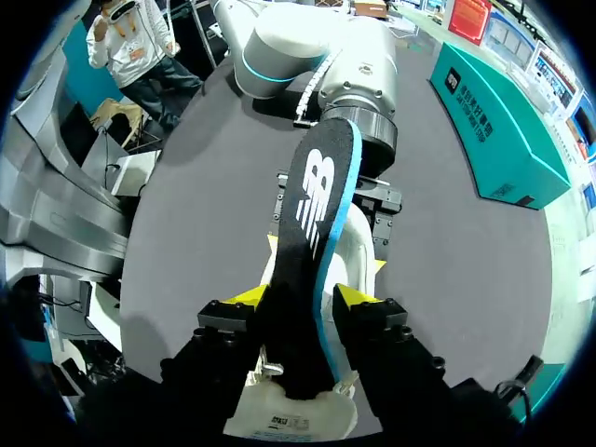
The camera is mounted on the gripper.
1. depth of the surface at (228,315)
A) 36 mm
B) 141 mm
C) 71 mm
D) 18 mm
C
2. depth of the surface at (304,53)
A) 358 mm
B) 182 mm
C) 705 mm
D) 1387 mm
B
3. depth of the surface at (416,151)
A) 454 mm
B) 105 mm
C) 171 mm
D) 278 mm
D
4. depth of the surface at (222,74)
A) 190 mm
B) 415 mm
B
